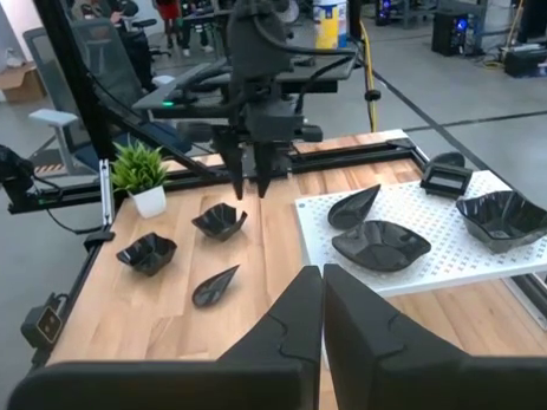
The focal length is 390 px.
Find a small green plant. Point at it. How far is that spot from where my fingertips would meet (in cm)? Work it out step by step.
Where the fingertips would meet: at (323, 280), depth ≈ 10.9 cm
Small green plant: at (138, 175), depth ≈ 78.7 cm
Forward = object depth - fingertip depth = 78.7 - 10.9 = 67.8 cm
Right of the fingertips ≈ -31.2 cm
Down from the fingertips ≈ -9.9 cm
Straight-line distance = sqrt(forward^2 + right^2 + down^2) = sqrt(67.8^2 + (-31.2)^2 + (-9.9)^2) = 75.3 cm
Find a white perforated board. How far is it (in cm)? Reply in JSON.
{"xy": [458, 264], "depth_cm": 44.6}
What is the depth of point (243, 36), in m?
0.371
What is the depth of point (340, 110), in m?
3.451
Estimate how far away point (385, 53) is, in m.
5.137
